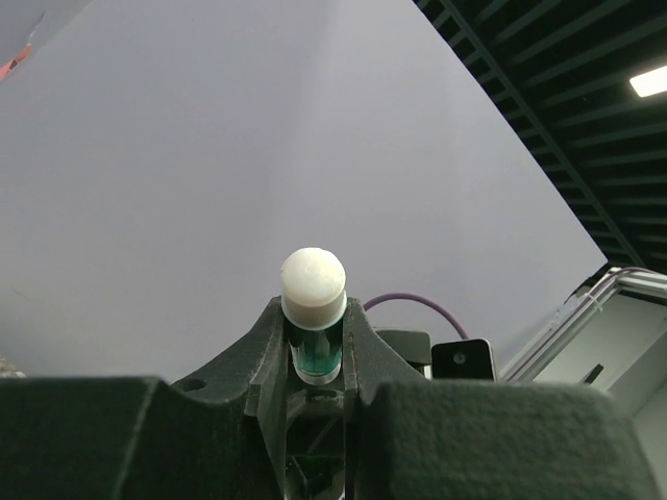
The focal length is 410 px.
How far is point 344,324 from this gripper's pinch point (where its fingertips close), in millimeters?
34

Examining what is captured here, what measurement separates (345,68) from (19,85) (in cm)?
54.2

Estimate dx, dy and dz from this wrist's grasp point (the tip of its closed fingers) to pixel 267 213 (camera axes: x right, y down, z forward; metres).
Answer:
(-0.120, -0.095, 0.594)

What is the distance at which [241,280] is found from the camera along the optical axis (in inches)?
29.70

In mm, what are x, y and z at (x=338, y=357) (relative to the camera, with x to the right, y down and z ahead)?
(0, 37, 147)

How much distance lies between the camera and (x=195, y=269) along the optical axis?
0.740m

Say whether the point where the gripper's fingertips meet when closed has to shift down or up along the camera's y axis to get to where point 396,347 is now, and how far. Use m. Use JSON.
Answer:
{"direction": "down", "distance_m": 0.036}

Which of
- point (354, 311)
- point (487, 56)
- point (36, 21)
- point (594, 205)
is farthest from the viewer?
point (594, 205)

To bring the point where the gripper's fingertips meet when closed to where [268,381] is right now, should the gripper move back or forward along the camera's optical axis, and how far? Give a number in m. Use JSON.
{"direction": "back", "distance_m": 0.074}

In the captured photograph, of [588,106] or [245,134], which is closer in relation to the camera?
[245,134]

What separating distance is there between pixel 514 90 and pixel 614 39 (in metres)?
0.680

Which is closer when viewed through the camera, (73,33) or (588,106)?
(73,33)

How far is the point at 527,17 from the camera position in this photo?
6.639ft

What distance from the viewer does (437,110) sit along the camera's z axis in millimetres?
758

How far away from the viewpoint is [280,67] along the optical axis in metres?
0.710

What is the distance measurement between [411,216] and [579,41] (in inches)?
71.91

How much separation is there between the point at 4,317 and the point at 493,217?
0.912 meters

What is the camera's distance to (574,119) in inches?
90.98

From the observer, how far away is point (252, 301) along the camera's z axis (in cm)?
76.3

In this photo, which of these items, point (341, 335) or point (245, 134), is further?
point (245, 134)

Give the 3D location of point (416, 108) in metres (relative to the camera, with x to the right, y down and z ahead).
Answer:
(0.146, -0.270, 0.752)

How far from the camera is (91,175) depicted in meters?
0.694

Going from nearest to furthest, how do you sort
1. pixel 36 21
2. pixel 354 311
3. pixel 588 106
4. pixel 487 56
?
pixel 354 311 → pixel 36 21 → pixel 588 106 → pixel 487 56

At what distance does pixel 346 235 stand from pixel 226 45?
0.391m

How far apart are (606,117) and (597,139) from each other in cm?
15.9

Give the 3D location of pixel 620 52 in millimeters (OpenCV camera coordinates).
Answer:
(1294, -924, 1843)

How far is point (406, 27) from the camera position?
72.9 centimetres
